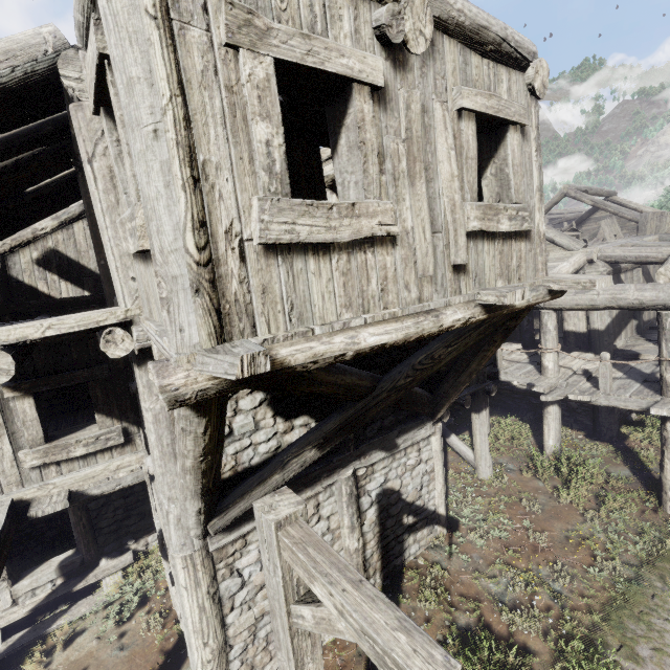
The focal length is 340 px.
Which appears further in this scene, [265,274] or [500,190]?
[500,190]

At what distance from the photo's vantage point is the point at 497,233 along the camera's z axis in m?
4.02

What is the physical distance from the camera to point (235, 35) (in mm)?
2115

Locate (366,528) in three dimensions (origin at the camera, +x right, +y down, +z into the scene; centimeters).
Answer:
(59, 355, 615)

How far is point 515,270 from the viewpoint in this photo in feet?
14.1

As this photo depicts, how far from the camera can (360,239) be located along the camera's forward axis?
2.87 metres

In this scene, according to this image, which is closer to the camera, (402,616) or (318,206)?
(402,616)

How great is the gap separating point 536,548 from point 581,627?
151 cm

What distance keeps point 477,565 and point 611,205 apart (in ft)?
59.0

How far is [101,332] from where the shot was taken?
152 inches

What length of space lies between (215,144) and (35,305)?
7.13m

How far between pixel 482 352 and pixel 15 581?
1072 centimetres

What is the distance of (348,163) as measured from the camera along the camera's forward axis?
9.52 feet

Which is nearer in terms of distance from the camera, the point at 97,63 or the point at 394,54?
the point at 97,63

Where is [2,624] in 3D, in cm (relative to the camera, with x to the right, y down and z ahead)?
(-675, 588, 680)

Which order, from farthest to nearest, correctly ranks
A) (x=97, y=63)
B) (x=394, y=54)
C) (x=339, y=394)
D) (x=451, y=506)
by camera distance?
1. (x=451, y=506)
2. (x=339, y=394)
3. (x=394, y=54)
4. (x=97, y=63)

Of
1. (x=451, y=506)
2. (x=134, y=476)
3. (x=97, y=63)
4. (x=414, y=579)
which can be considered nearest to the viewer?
(x=97, y=63)

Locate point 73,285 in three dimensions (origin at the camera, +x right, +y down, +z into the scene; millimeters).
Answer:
(-7078, -1348, 9078)

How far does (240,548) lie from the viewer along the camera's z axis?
15.6ft

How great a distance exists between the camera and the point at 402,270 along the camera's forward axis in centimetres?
310

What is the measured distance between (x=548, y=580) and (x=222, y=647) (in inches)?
227

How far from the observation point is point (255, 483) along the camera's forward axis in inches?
166

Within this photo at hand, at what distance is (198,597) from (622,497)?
907cm
